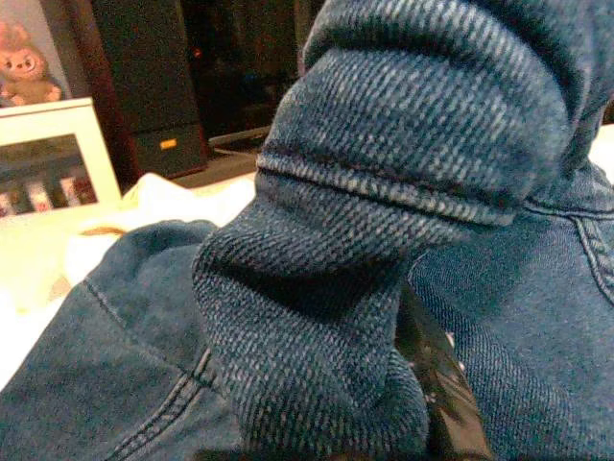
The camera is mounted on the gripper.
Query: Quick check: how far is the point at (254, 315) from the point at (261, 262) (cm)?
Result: 0.9 centimeters.
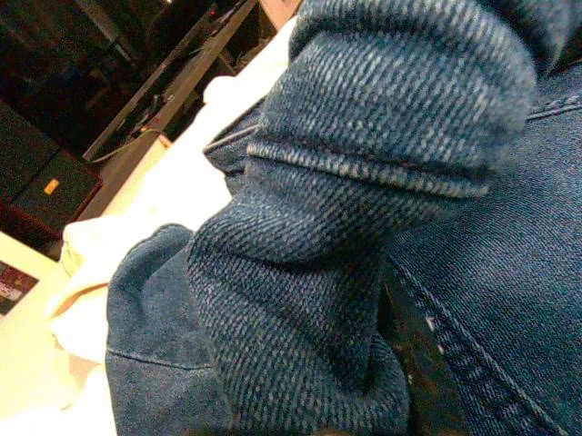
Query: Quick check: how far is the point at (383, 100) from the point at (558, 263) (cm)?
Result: 6.9 centimeters.
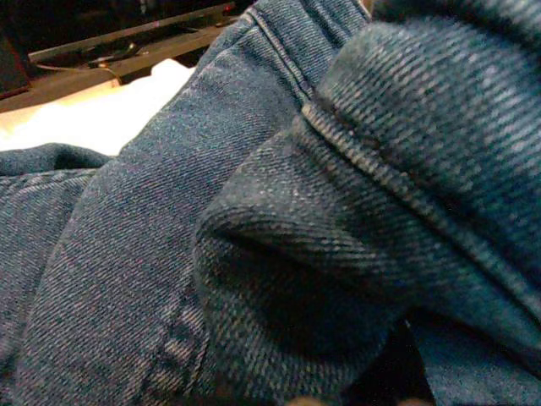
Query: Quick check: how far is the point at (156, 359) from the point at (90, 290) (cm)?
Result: 1.9 centimeters.
